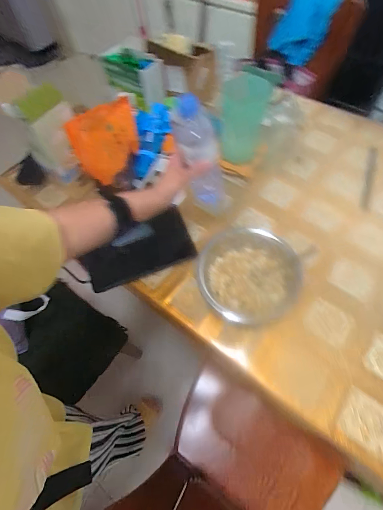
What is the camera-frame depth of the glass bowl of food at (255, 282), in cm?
57.9
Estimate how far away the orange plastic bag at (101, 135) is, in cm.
63.9
